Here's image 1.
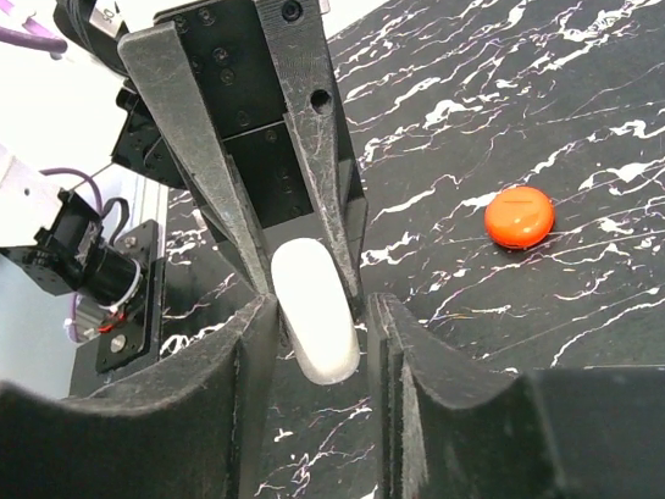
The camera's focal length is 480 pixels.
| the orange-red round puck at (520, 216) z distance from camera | 341 millimeters. |
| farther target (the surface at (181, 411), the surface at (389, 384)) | The surface at (389, 384). |
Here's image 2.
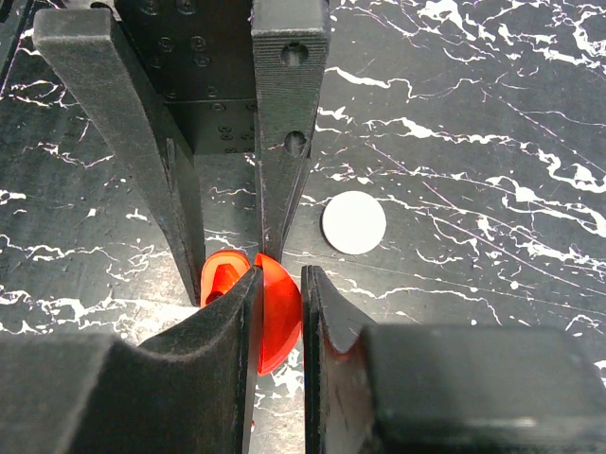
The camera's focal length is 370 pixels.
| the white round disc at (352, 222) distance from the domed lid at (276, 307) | 164 millimeters. |
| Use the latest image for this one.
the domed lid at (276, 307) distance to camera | 138 millimeters. |
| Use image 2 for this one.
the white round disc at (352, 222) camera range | 291 millimeters. |
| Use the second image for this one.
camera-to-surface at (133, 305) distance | 280 millimeters. |
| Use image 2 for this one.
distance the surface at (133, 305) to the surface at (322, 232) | 155 millimeters. |
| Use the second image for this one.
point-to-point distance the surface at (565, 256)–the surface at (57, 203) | 420 millimeters. |
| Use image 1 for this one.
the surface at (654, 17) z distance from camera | 403 millimeters. |
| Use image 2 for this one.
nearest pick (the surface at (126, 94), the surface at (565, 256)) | The surface at (126, 94). |
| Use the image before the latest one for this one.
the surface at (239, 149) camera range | 209 millimeters. |
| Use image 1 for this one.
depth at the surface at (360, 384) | 360 millimeters. |
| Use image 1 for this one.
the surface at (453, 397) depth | 64 millimeters. |
